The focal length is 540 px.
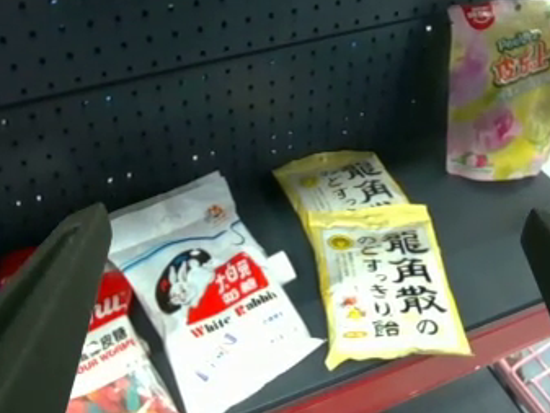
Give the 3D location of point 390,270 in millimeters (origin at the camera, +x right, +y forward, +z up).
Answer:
(116, 527, -64)

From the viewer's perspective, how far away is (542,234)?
0.119 metres

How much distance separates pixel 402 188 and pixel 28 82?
1.360 feet

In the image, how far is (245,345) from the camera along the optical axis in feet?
1.520

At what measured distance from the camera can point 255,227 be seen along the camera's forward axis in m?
0.601

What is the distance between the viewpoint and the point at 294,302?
0.521 m

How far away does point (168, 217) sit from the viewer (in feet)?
1.763

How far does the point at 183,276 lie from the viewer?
493mm

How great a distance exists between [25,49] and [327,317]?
0.361 meters

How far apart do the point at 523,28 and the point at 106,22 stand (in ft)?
1.436

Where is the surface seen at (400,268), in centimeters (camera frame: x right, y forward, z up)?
(12.6, 52.9, -6.3)

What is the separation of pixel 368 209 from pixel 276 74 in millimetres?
178

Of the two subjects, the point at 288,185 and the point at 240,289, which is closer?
the point at 240,289

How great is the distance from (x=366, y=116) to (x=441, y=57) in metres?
0.111

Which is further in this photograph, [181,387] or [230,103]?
[230,103]

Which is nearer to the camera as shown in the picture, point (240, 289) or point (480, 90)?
point (240, 289)

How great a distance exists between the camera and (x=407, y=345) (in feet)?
1.532

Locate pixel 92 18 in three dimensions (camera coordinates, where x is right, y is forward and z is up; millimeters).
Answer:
(-161, 487, 165)

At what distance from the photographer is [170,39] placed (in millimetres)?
525

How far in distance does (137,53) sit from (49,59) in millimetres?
78

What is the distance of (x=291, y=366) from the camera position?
470 millimetres
